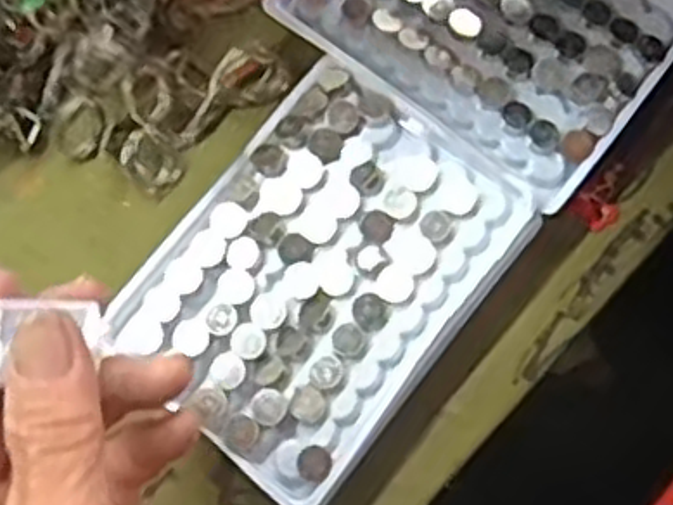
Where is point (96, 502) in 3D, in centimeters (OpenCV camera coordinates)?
(-5.4, 5.6, 23.9)

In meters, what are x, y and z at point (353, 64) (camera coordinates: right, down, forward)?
(0.006, -0.066, 0.357)

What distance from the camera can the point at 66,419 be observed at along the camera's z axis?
244 mm

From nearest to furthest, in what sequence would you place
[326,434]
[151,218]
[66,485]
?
[66,485] < [326,434] < [151,218]

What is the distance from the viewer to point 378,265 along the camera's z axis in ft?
1.104

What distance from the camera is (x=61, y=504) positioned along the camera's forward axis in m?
0.234

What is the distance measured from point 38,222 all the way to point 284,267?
99 millimetres

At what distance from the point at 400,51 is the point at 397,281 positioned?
0.275ft

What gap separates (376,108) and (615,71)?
8.4 cm

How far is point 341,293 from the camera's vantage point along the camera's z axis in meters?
0.336

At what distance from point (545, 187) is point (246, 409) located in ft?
0.406

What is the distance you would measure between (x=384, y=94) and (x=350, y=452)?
12.1 centimetres

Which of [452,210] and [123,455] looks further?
[452,210]

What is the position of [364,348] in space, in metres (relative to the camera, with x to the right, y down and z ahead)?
(0.009, 0.031, 0.331)

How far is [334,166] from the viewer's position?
0.348m

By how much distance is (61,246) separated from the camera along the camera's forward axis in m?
0.375

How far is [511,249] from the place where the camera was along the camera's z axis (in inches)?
13.41

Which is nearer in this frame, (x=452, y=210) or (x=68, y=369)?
(x=68, y=369)

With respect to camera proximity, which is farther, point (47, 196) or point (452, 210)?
point (47, 196)

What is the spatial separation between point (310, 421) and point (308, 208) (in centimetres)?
7.0

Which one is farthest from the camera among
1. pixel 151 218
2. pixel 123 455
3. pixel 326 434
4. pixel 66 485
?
pixel 151 218

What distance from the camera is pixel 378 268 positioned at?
336 mm

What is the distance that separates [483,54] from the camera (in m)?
0.353
